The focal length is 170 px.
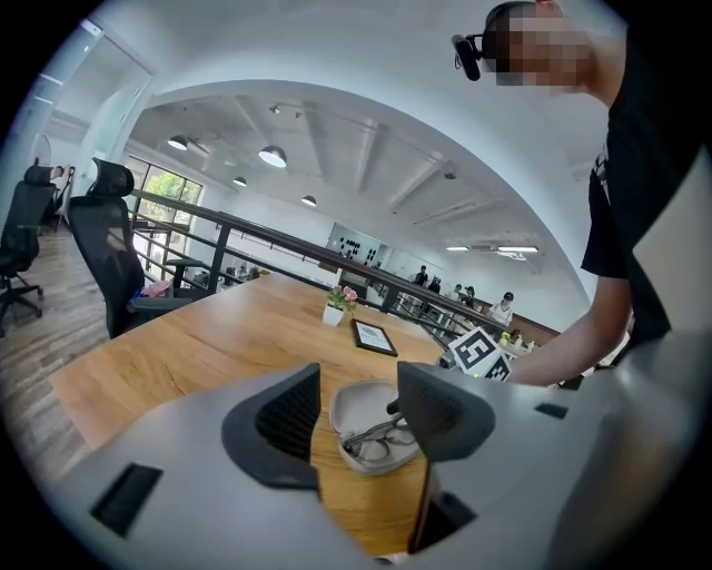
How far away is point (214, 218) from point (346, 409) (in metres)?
1.399

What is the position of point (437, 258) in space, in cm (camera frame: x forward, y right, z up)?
(506.1, 264.2, 75.9)

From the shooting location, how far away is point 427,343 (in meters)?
0.796

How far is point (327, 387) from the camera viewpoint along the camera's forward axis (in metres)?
0.305

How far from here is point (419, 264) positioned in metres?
5.157

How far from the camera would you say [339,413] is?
9.20 inches

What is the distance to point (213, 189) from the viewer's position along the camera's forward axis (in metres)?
4.638

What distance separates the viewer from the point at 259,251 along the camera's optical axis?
5626 millimetres

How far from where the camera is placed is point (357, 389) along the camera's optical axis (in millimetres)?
281

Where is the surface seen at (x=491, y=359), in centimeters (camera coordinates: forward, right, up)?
(17.9, 18.3, -10.3)

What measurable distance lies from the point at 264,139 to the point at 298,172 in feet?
4.606

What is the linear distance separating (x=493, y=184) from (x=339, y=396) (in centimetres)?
189.8

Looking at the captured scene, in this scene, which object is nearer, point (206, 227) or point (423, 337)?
point (423, 337)

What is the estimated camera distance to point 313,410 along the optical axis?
0.094 m

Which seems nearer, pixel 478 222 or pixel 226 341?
pixel 226 341

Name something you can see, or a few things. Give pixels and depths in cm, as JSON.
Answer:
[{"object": "dark metal railing", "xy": [274, 238], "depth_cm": 100.2}]

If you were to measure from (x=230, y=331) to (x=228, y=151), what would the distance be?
21.399ft

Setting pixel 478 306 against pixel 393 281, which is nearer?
pixel 393 281
